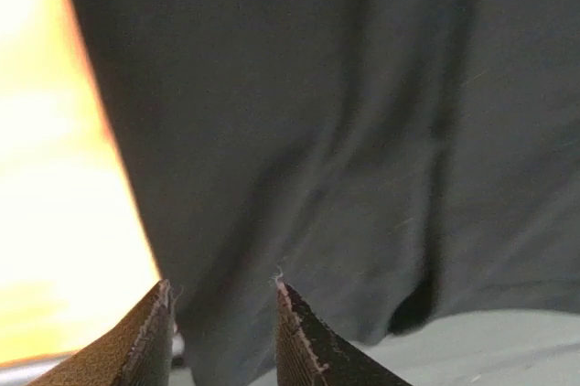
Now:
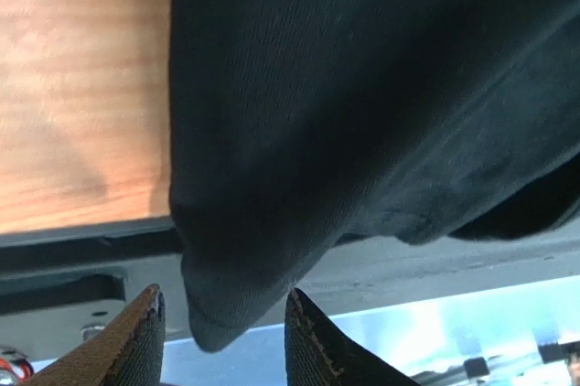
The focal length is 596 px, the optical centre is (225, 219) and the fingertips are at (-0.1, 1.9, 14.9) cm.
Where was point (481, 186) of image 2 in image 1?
[372, 282]
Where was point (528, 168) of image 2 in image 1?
[393, 267]
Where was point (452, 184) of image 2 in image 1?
[359, 287]
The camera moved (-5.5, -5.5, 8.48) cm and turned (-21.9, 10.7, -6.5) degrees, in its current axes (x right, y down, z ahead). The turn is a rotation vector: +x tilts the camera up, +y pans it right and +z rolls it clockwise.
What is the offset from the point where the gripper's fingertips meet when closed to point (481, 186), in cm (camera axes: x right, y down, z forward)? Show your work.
Match in image 1: (372, 282)
Lens distortion: small
With the camera's turn undone = (372, 282) rotated by (21.9, -10.7, 6.5) degrees = (264, 61)
Parallax in x = 264 - 481 = -217 px
Pixels from centre = 264 - 225 = 39 px
Depth = (focal length · move right - pixels from centre · move ahead) / parallax = (596 · (-5.5) - 39 · 8.48) / (-217) = (-3278 - 330.72) / (-217) = -3608.72 / (-217) = 16.6 cm
Right of the camera = (x - centre x) · depth / focal length = (481 - 225) · 16.6 / 596 = 7.1 cm
Down from the camera = (y - centre y) · depth / focal length = (186 - 219) · 16.6 / 596 = -0.9 cm
From the fingertips = (right, down, depth) - fingertips = (7.1, -0.9, 16.6) - (-0.1, 1.9, 14.9) = (7.2, -2.8, 1.7) cm
Between the fingers? no
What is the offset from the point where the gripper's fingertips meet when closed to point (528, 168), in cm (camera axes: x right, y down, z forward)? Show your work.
Match in image 1: (393, 267)
Lens distortion: small
With the camera's turn undone = (393, 267) rotated by (21.9, -10.7, 6.5) degrees = (287, 49)
Parallax in x = 287 - 528 = -241 px
Pixels from centre = 287 - 225 = 62 px
Depth = (focal length · move right - pixels from centre · move ahead) / parallax = (596 · (-5.5) - 62 · 8.48) / (-241) = (-3278 - 525.76) / (-241) = -3803.76 / (-241) = 15.8 cm
Right of the camera = (x - centre x) · depth / focal length = (528 - 225) · 15.8 / 596 = 8.0 cm
Down from the camera = (y - centre y) · depth / focal length = (168 - 219) · 15.8 / 596 = -1.4 cm
From the fingertips = (right, down, depth) - fingertips = (8.0, -1.4, 15.8) - (-0.1, 1.9, 14.9) = (8.1, -3.3, 0.9) cm
Between the fingers? no
